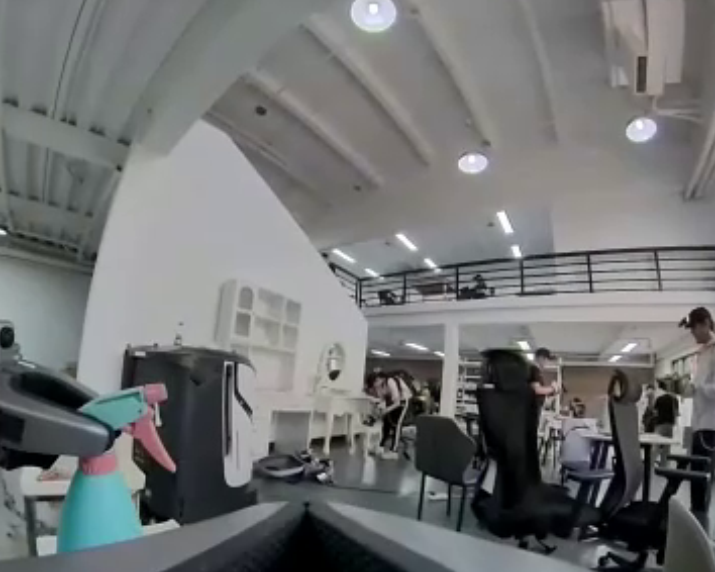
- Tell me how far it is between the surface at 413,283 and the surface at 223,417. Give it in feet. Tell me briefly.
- About 20 feet.
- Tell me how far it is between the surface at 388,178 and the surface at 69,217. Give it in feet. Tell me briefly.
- About 22 feet.
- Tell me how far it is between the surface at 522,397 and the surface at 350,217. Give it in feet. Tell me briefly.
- About 24 feet.
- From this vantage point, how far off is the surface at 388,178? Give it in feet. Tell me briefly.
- It's 25 feet away.
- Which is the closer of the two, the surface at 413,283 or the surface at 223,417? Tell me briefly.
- The surface at 223,417, by the look of it.
